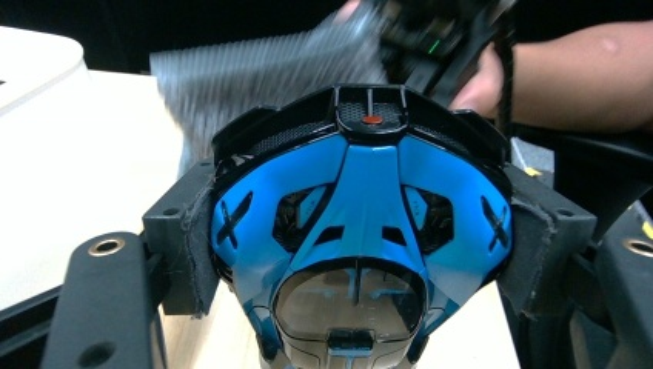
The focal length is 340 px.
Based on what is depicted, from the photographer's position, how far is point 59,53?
190 mm

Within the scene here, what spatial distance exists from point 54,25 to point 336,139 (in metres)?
1.36

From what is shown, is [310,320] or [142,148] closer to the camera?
[310,320]

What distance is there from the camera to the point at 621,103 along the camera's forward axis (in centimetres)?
31.6

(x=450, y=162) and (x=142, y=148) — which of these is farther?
(x=142, y=148)

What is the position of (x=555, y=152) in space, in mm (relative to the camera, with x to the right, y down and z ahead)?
(271, -38, 393)

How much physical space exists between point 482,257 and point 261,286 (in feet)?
0.18

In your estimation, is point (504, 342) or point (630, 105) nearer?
point (504, 342)

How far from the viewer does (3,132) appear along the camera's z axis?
150 millimetres

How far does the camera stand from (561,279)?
7.7 cm

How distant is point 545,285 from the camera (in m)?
0.08

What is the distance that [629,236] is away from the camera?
0.233 feet

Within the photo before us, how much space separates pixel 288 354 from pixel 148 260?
0.04 metres

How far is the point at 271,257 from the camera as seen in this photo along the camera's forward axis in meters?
0.08

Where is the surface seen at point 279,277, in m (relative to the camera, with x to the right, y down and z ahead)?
(-0.011, 0.023, 0.081)

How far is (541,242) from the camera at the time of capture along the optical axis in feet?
0.25

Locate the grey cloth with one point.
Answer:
(262, 76)

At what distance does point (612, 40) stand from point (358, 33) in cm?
28.6
